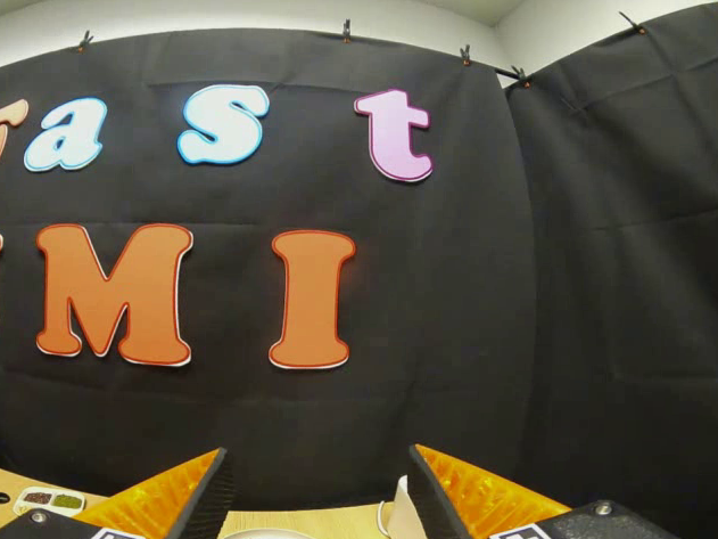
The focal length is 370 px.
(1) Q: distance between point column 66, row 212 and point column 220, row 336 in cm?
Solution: 47.3 centimeters
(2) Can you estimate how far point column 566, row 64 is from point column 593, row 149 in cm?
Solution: 34.2 centimeters
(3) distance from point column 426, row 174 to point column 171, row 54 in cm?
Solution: 75.6 centimeters
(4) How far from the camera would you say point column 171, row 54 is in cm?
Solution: 70.7 centimeters
